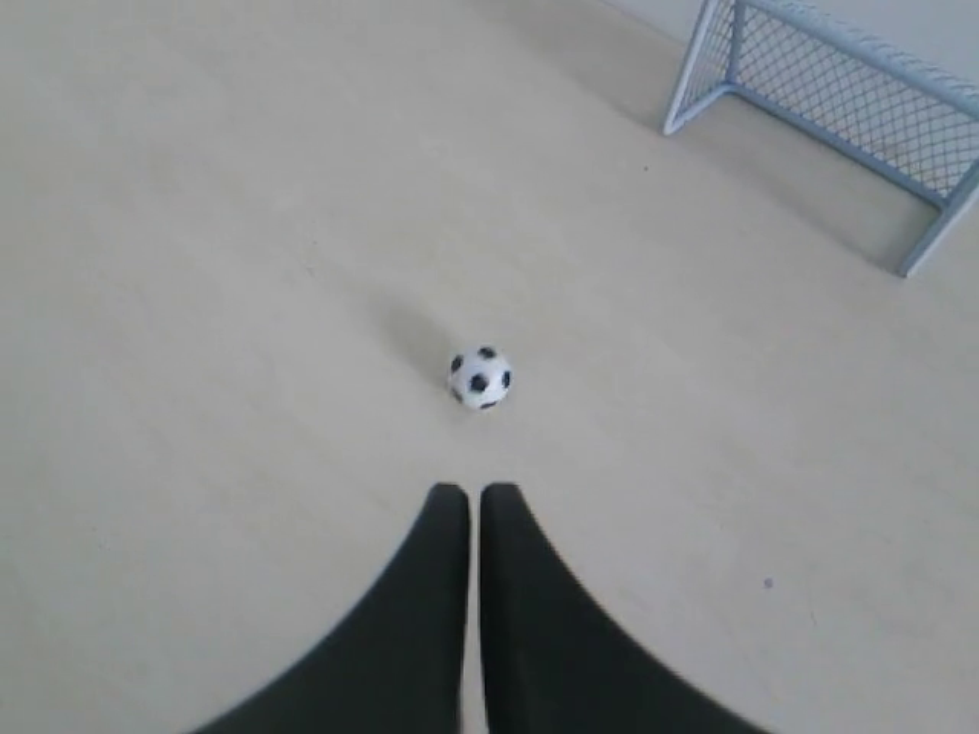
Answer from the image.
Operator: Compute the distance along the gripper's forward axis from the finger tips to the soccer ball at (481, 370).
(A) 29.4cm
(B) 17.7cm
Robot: A
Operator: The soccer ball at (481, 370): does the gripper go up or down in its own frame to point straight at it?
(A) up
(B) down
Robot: B
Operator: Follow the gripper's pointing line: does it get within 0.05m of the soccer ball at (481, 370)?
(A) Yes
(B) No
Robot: B
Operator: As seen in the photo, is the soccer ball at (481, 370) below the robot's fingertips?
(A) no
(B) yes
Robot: A
